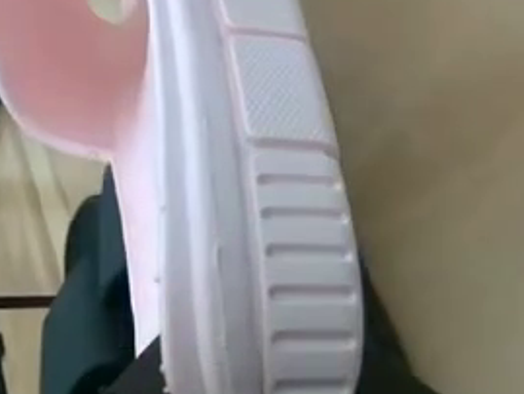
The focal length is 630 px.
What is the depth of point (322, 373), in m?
0.073
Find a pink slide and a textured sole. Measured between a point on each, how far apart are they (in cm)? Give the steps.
Pink slide: pixel (174, 92), depth: about 8.0 cm
Textured sole: pixel (262, 322), depth: about 7.3 cm
Difference across the image: about 3.0 cm
Depth difference = 8.0 - 7.3 = 0.7 cm
Straight-line distance = sqrt(difference across the image^2 + depth difference^2) = sqrt(3.0^2 + 0.7^2) = 3.1 cm
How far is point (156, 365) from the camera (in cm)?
8.2
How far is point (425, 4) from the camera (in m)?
0.217
